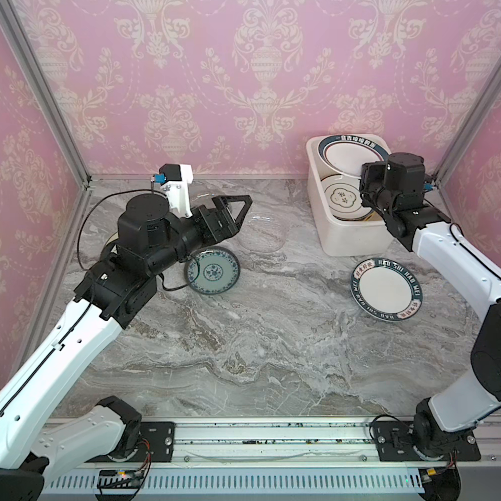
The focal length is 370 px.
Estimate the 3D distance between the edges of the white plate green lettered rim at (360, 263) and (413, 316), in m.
0.181
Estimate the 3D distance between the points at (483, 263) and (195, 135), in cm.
84.7
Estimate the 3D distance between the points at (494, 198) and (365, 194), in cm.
48.2
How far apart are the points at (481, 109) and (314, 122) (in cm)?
45.9
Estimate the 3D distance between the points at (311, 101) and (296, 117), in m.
0.067
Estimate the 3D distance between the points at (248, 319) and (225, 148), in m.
0.541
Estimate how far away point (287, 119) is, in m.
1.098
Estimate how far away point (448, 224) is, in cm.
61.3
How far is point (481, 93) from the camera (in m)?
1.021
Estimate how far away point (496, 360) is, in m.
0.468
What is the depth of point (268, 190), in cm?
120.5
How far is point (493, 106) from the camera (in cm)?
102.4
